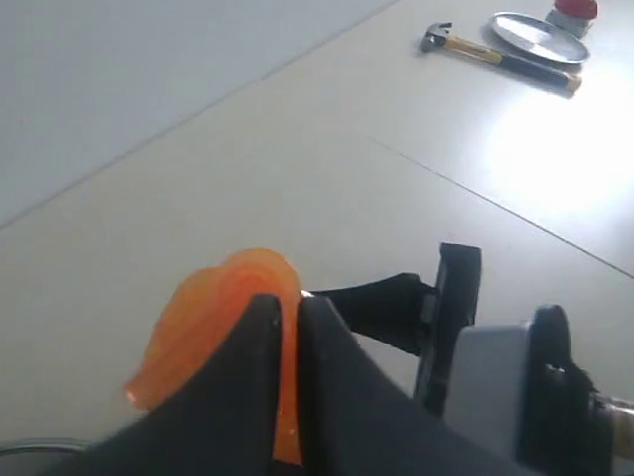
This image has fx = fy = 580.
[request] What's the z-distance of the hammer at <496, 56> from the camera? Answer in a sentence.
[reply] Seen from the camera, the hammer at <496, 56> lies at a depth of 95 cm.
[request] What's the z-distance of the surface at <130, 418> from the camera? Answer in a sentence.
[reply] Seen from the camera, the surface at <130, 418> lies at a depth of 43 cm.
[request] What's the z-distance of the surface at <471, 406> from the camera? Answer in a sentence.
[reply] Seen from the camera, the surface at <471, 406> lies at a depth of 18 cm.
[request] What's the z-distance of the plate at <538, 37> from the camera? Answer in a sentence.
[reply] Seen from the camera, the plate at <538, 37> lies at a depth of 105 cm.
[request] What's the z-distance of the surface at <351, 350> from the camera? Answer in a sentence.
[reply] Seen from the camera, the surface at <351, 350> lies at a depth of 9 cm.
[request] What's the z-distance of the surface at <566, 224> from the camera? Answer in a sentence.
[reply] Seen from the camera, the surface at <566, 224> lies at a depth of 70 cm.
